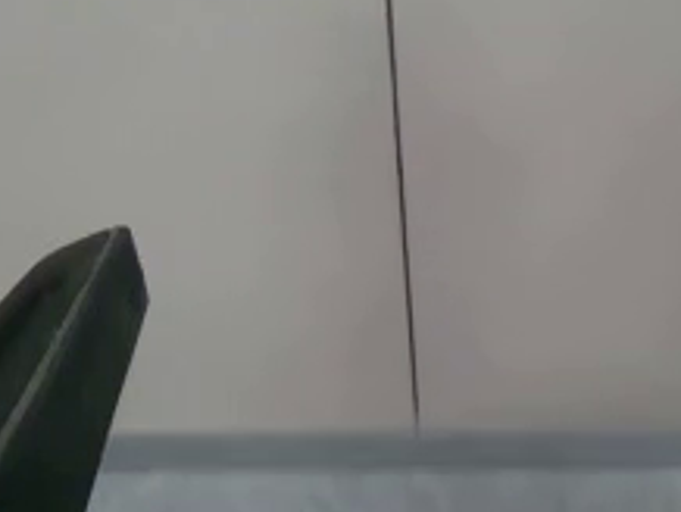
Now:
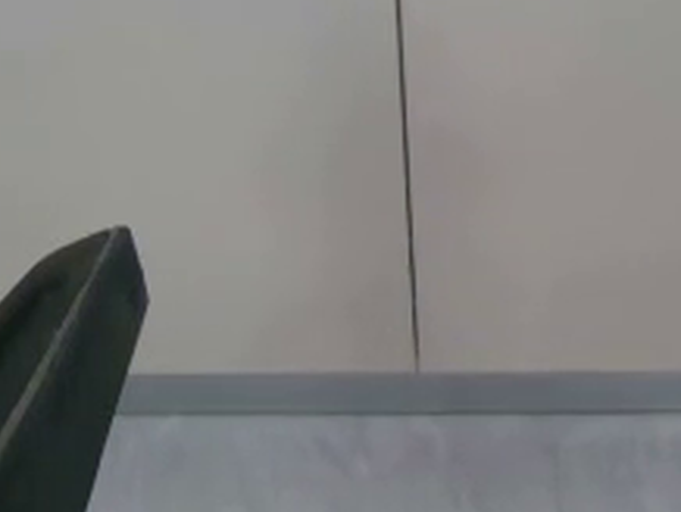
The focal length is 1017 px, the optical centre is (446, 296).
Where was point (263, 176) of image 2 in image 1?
[249, 232]
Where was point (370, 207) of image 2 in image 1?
[364, 263]
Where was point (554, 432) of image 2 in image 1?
[563, 487]
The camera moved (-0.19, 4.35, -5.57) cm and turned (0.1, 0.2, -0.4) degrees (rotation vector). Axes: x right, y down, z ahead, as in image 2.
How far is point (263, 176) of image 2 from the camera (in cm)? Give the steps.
Match in image 1: (249, 232)
Lens distortion: small
With the camera's turn undone = (249, 232) rotated by (-0.1, -0.2, 0.4) degrees = (246, 232)
Disparity in y = 232 − 176 = 56 px
Pixels from centre = 232 − 296 = -64 px
Depth = (focal length × move down − pixels from centre × move ahead) ÷ disparity = (1017 × 4.35 − (-64) × (-5.57)) ÷ 56 = (4423.95 − 356.48) ÷ 56 = 4067.47 ÷ 56 = 72.6 cm
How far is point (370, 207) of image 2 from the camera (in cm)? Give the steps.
Match in image 1: (364, 263)
Lens distortion: small
With the camera's turn undone = (364, 263) rotated by (-0.1, -0.2, 0.4) degrees = (361, 264)
Disparity in y = 264 − 207 = 57 px
Pixels from centre = 264 − 296 = -32 px
Depth = (focal length × move down − pixels from centre × move ahead) ÷ disparity = (1017 × 4.35 − (-32) × (-5.57)) ÷ 57 = (4423.95 − 178.24) ÷ 57 = 4245.71 ÷ 57 = 74.5 cm
